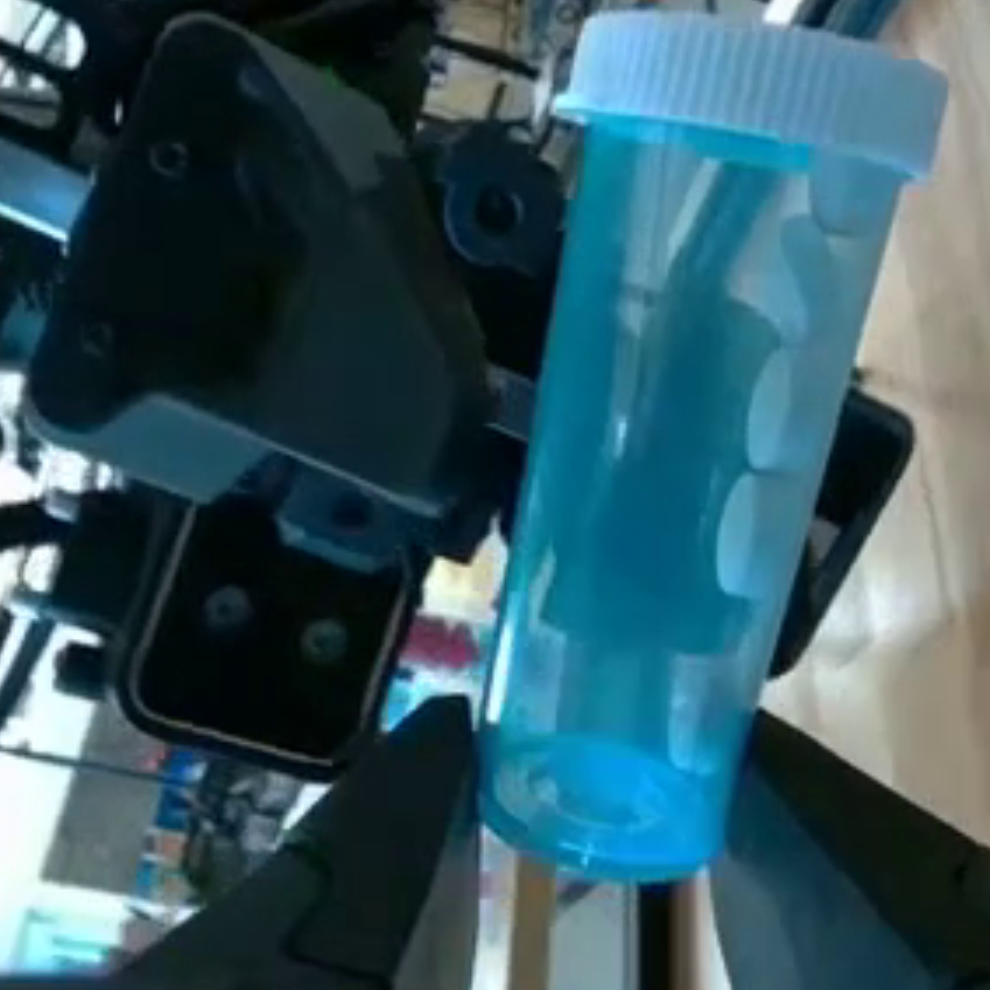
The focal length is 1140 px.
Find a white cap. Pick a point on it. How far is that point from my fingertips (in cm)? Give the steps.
Where the fingertips would meet: at (612, 756), depth ≈ 11.0 cm
White cap: at (753, 78), depth ≈ 7.5 cm
Forward = object depth - fingertip depth = 7.5 - 11.0 = -3.5 cm
Right of the fingertips ≈ 0.6 cm
Down from the fingertips ≈ -5.1 cm
Total distance = √(forward² + right² + down²) = √((-3.5)² + 0.6² + (-5.1)²) = 6.2 cm
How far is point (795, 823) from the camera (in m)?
0.080
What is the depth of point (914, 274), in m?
0.488
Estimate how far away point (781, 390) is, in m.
0.084
